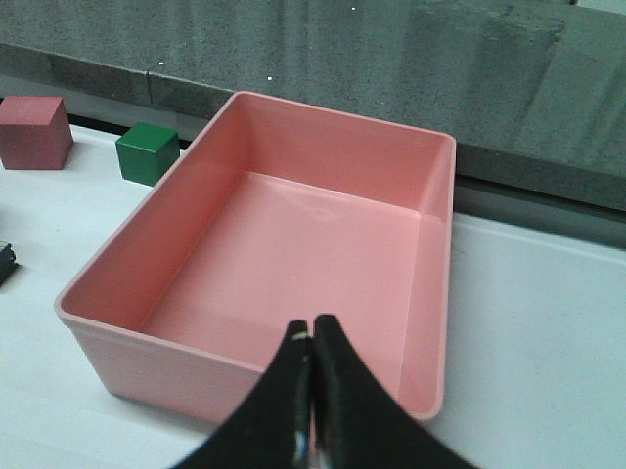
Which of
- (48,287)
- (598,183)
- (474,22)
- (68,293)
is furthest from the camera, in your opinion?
(474,22)

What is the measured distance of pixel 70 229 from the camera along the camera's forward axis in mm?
487

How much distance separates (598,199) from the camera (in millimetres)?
515

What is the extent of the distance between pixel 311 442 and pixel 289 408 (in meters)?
0.079

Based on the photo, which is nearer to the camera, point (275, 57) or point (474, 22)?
point (275, 57)

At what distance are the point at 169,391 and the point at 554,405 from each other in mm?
304

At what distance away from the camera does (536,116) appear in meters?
0.575

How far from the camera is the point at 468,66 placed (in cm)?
67.2

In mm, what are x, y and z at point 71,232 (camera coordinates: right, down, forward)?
(-238, 9, 484)

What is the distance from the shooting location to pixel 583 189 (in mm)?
510

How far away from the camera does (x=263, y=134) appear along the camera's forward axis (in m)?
0.547

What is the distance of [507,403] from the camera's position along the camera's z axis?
0.393m

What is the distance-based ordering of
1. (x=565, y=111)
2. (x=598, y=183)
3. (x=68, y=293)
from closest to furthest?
(x=68, y=293)
(x=598, y=183)
(x=565, y=111)

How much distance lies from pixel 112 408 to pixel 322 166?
0.325 meters

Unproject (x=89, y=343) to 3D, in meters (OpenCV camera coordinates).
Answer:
(-0.139, 0.076, 0.307)

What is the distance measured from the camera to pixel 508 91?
623 millimetres

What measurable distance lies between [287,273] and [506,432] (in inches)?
8.91

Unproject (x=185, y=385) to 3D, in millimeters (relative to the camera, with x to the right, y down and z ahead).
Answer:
(-81, 105, 315)

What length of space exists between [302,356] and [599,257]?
0.551 metres

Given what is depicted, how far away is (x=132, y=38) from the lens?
60.6 cm

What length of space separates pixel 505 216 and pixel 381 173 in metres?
0.155

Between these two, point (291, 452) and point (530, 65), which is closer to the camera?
point (291, 452)

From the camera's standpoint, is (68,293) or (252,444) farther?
(68,293)
